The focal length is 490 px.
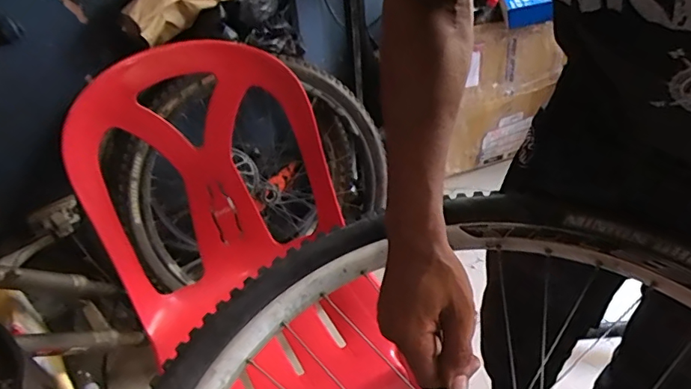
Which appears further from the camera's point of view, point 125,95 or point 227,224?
point 227,224

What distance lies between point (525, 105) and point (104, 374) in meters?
1.454

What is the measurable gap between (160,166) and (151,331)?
48.7cm

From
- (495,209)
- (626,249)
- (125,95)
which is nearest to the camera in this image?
(626,249)

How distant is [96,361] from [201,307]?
0.592 m

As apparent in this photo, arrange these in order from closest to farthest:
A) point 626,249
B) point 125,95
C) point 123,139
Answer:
1. point 626,249
2. point 125,95
3. point 123,139

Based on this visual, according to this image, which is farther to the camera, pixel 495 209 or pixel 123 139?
pixel 123 139

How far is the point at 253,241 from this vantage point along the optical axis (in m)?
0.941

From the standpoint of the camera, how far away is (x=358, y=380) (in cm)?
72.3

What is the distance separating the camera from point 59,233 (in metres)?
1.292

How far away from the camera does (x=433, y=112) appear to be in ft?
1.381

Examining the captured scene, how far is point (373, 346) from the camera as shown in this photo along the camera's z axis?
2.478 feet

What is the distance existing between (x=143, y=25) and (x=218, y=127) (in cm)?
37.7

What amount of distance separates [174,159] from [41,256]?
613 millimetres

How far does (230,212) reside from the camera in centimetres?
92.7

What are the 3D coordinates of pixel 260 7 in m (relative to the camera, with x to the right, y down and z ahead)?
(-0.191, -0.424, 1.145)

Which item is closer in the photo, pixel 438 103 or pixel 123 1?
pixel 438 103

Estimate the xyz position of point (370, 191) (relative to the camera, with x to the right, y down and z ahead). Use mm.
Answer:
(68, -5, 1346)

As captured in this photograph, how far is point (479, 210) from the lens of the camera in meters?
0.577

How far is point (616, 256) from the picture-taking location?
507 mm

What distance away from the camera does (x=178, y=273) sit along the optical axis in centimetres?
122.6

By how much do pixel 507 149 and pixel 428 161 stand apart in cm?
138.7

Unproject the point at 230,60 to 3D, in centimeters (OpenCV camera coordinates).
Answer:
(-19.3, -22.3, 84.6)
